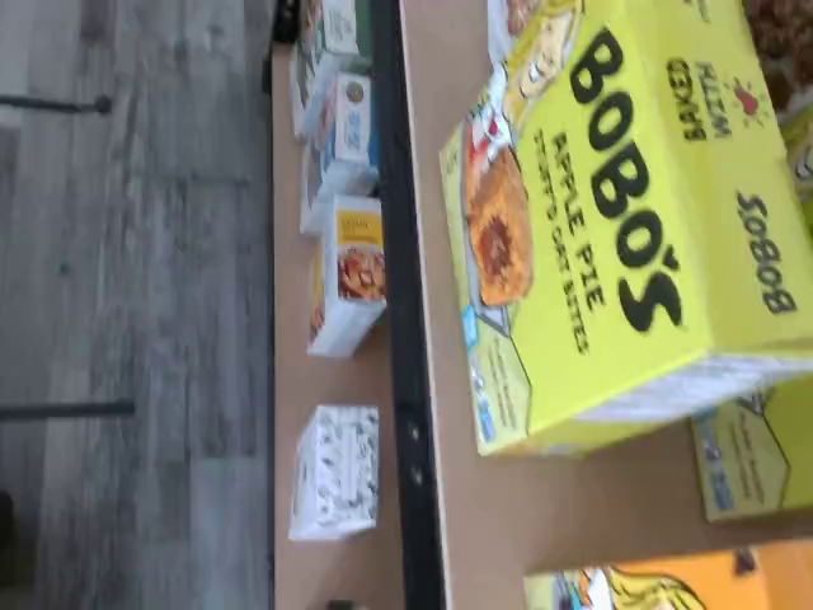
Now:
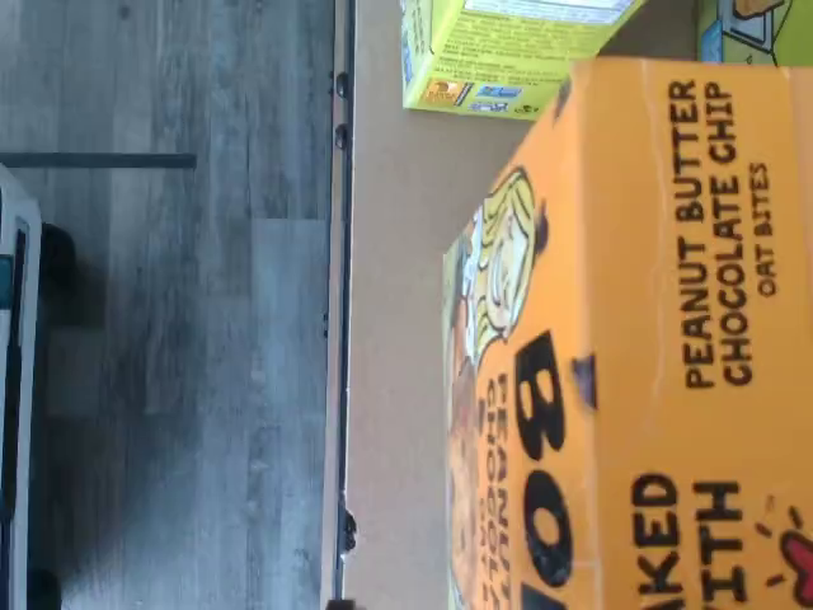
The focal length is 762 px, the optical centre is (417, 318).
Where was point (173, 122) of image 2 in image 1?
[112, 372]
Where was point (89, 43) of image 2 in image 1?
[28, 298]
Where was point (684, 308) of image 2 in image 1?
out of view
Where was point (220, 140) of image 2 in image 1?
[159, 385]
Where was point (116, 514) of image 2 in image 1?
out of view
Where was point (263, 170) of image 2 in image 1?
[202, 413]
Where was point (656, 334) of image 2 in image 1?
out of view
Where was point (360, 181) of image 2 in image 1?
[454, 519]
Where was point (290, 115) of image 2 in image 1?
[228, 358]
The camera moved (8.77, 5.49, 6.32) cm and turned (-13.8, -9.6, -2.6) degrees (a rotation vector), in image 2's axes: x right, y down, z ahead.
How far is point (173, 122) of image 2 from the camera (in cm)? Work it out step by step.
Same point in image 1: (112, 372)
Lens distortion: small
Without the rotation = (112, 372) rotated by (13.8, 9.6, 2.6) degrees = (252, 178)
Disparity in x = 252 - 173 = 79 px
Pixels from centre = 252 - 417 = -165 px
Depth = (focal length * move right - pixels from centre * move ahead) / disparity = (762 * 8.77 - (-165) * 6.32) / 79 = (6682.74 - (-1042.8)) / 79 = 7725.54 / 79 = 97.8 cm
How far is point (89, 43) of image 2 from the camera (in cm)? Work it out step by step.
Same point in image 1: (28, 298)
Lens distortion: small
Without the rotation = (28, 298) rotated by (13.8, 9.6, 2.6) degrees = (172, 102)
Disparity in x = 172 - 89 = 83 px
Pixels from centre = 172 - 417 = -245 px
Depth = (focal length * move right - pixels from centre * move ahead) / disparity = (762 * 8.77 - (-245) * 6.32) / 83 = (6682.74 - (-1548.4)) / 83 = 8231.14 / 83 = 99.2 cm
